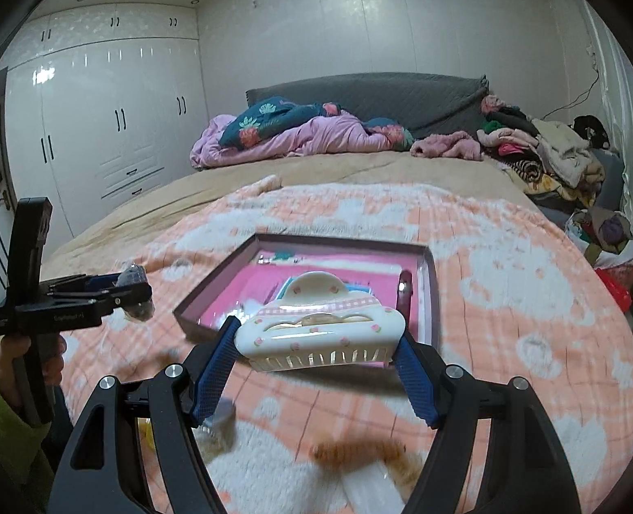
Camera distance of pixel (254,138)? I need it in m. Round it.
1.40m

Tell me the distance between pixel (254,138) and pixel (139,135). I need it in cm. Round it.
141cm

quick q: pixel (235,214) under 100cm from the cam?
yes

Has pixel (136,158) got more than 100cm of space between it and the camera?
yes

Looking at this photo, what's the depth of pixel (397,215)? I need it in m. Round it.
0.55m

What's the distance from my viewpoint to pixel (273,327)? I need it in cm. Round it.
11cm

